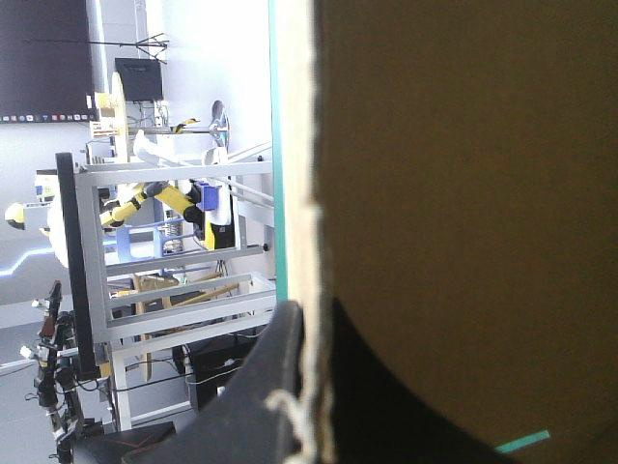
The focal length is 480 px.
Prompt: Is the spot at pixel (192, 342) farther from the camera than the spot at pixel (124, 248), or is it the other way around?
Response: The spot at pixel (124, 248)

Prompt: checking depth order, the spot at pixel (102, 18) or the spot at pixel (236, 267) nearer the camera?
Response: The spot at pixel (236, 267)

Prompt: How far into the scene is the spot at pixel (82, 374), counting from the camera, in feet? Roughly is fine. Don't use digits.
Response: Six feet

